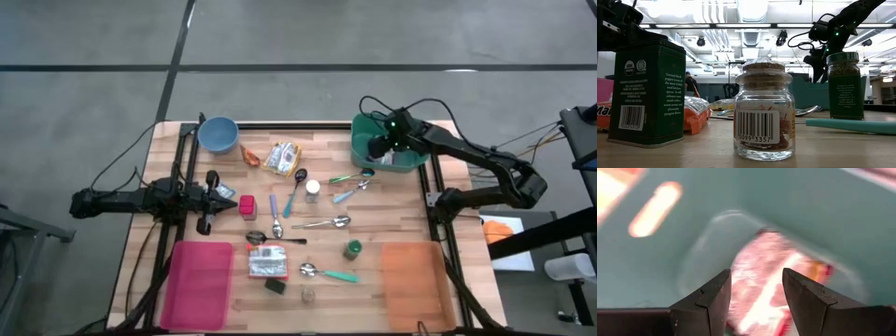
The distance from the camera to the pink-and-white food packet located at (767, 280) is 20.4 centimetres.
From where the picture was taken, the spot at pixel (860, 189) is about 11.9 centimetres away.
Checking the spot at pixel (726, 261) against the spot at pixel (680, 238), the one with less depth is the spot at pixel (680, 238).
As far as I can tell, the spot at pixel (673, 183) is 14.3 centimetres from the camera.
Straight-line distance, the spot at pixel (680, 238) to the pink-and-white food packet located at (767, 280): 12.3 centimetres.
